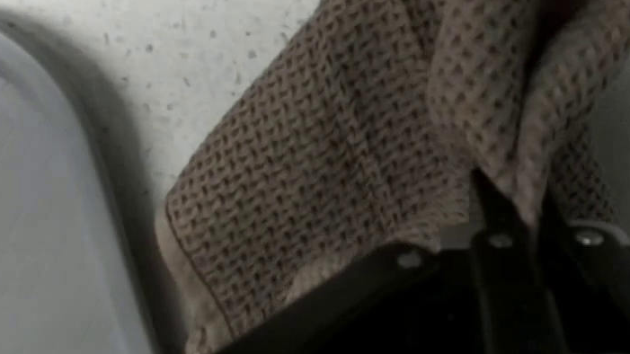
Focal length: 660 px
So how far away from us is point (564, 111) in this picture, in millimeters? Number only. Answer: 137
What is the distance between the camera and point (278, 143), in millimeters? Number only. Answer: 179
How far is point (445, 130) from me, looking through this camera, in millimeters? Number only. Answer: 148
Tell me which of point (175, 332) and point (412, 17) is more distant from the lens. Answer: point (175, 332)
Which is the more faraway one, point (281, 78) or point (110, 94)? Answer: point (110, 94)
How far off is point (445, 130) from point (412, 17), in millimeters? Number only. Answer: 38
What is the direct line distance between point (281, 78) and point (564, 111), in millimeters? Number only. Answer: 77
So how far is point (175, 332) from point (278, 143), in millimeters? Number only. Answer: 102
